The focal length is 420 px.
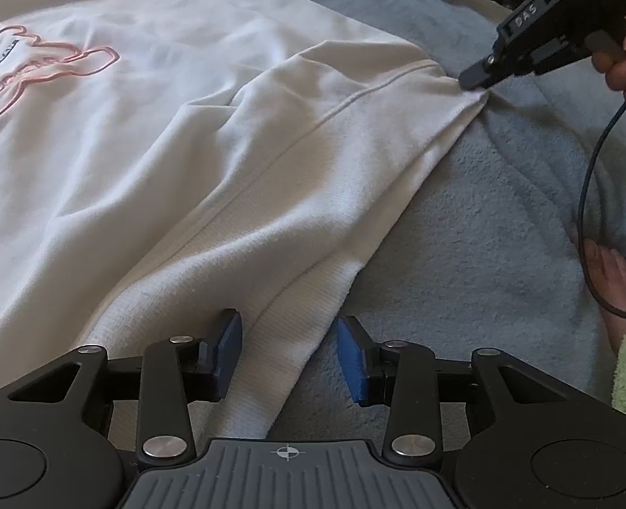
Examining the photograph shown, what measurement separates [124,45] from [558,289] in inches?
14.33

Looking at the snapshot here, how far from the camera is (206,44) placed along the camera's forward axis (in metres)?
0.303

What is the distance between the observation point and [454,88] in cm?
31.9

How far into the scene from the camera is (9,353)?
4.62 inches

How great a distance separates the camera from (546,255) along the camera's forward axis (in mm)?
236

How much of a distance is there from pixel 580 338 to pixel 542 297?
3.6cm

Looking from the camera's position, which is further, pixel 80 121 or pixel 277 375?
pixel 80 121

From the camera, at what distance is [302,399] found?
0.514 feet

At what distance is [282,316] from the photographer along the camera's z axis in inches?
6.82

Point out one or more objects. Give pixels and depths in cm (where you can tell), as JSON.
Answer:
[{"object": "black cable", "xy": [590, 172]}, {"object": "grey-blue blanket", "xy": [501, 205], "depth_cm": 25.2}, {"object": "sweatshirt", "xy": [92, 172], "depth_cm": 18.5}]

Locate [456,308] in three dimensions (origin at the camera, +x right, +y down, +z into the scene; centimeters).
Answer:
(7.1, 2.7, 19.7)

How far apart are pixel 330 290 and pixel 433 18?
1.393ft

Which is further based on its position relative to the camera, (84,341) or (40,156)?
(40,156)

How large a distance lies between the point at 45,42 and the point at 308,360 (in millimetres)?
339

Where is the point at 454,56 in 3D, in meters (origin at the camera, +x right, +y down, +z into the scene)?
(0.147, -0.198, 0.377)

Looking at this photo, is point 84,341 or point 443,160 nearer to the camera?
point 84,341

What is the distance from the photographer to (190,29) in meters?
0.321

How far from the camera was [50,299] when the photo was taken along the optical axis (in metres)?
0.134
